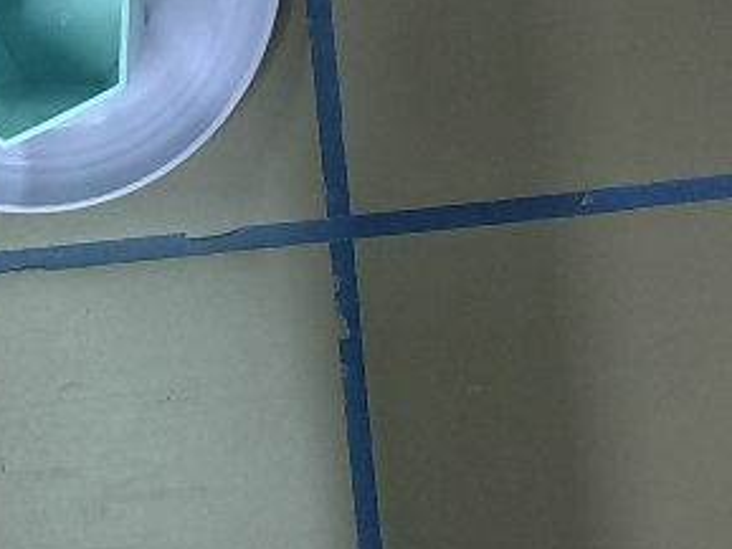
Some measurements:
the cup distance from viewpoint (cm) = 45.9
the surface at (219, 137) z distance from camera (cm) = 47.9
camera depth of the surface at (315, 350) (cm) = 49.8
